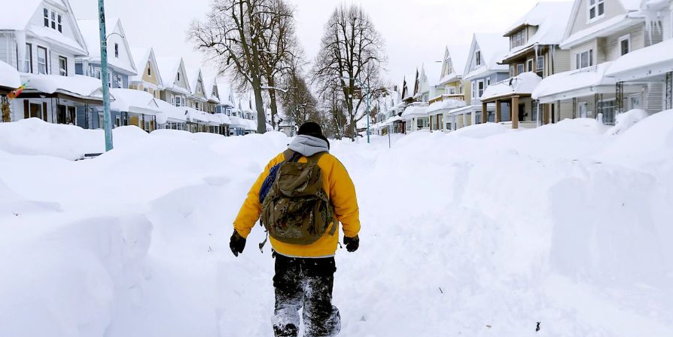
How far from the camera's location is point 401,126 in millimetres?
78421

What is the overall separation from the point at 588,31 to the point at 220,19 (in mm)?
22343

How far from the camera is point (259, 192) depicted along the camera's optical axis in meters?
3.44

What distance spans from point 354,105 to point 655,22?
3625 cm

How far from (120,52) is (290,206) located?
1416 inches

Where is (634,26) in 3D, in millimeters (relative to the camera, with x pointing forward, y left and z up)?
(20696, -13855, 6649)

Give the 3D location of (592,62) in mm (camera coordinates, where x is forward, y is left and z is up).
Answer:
(23391, -13478, 5610)

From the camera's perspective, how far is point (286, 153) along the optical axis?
3.40 meters

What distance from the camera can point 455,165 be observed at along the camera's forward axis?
9.00 meters

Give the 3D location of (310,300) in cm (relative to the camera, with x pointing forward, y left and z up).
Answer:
(335, 20, -100)

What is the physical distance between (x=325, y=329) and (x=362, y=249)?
8.70ft

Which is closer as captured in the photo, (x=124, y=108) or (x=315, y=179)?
(x=315, y=179)

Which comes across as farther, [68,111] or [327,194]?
[68,111]

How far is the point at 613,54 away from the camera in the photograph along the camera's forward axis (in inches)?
875

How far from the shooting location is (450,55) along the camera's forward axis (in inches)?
1856

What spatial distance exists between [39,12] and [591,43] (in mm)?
29696

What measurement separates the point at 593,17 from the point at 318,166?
25613 mm

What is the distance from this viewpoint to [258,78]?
2880 centimetres

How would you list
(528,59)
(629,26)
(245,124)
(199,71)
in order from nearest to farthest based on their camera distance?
(629,26), (528,59), (199,71), (245,124)

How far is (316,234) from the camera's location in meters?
3.19

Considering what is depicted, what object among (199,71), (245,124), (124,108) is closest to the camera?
(124,108)

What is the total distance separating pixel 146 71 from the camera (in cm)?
4034

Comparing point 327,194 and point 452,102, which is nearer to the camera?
point 327,194
